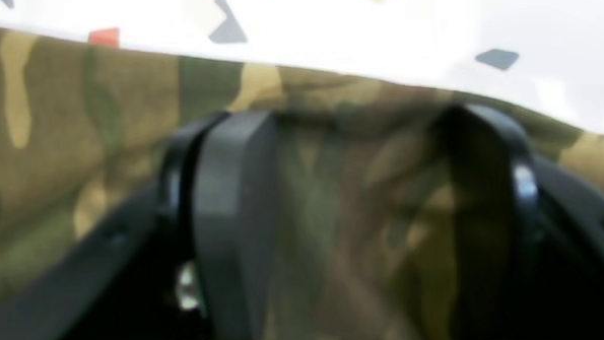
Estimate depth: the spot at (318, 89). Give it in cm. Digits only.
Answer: 11.2
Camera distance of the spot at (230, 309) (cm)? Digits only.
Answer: 9.1
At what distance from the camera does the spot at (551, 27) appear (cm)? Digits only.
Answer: 12.7
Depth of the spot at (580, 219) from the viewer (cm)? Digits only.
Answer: 7.5
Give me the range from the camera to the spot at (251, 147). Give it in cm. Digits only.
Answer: 9.4
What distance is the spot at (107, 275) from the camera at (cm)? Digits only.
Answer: 7.5
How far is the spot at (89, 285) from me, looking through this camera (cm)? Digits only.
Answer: 7.3
